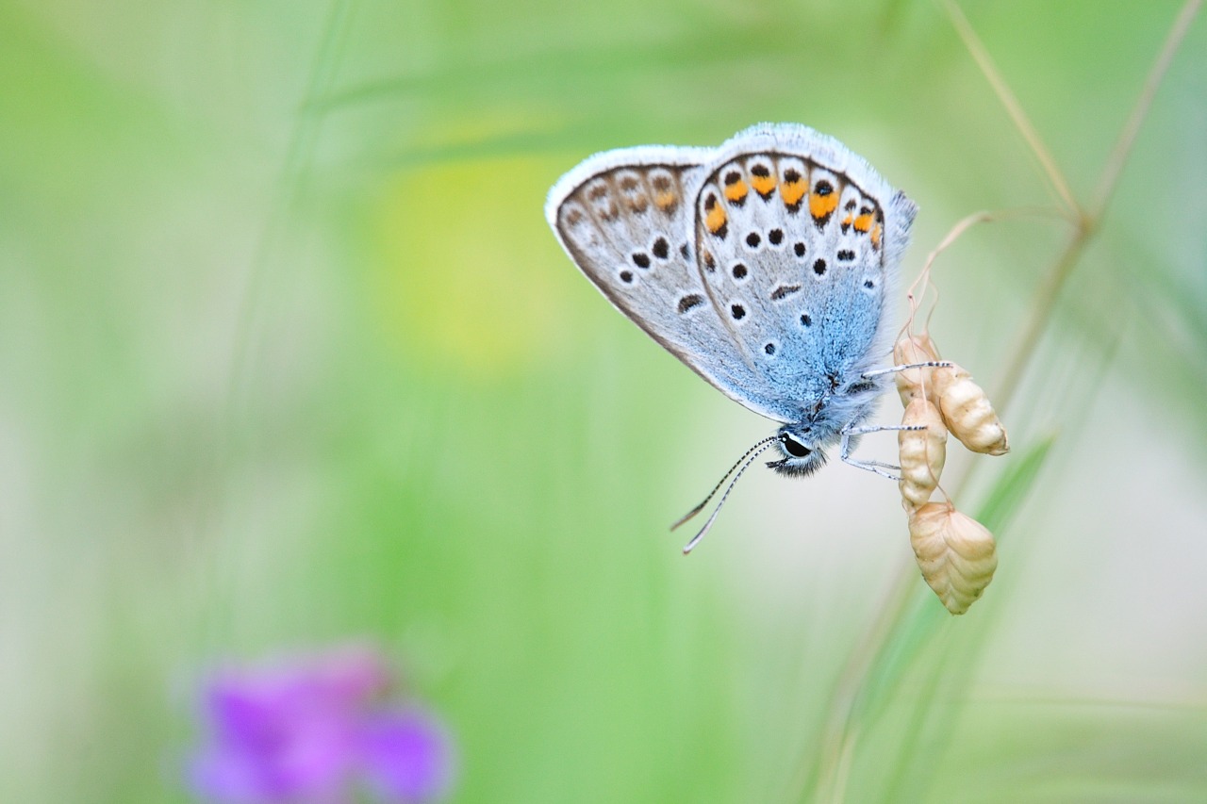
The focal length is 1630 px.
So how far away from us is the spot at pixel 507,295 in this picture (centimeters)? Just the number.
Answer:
9.9
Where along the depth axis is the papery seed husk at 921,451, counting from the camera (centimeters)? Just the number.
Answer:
5.5
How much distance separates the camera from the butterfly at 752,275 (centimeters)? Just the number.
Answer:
7.1
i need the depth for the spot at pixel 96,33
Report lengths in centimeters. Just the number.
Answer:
9.5
